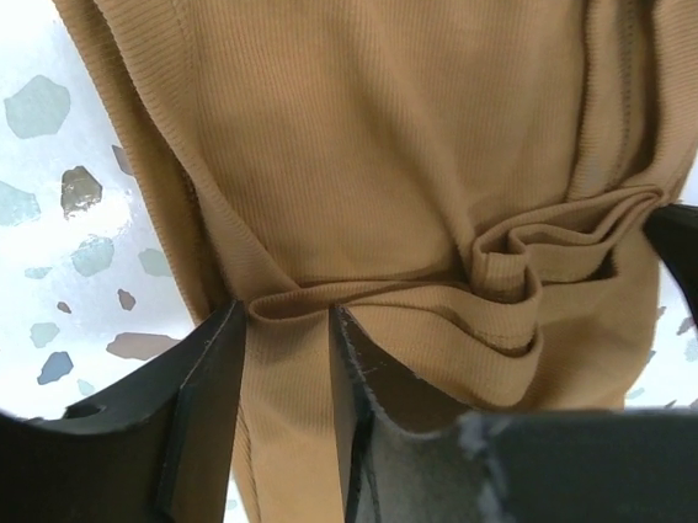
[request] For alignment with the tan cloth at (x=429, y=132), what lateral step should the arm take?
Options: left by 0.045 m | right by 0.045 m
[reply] right by 0.045 m
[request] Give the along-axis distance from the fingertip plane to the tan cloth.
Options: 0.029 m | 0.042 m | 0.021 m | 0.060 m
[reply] 0.042 m
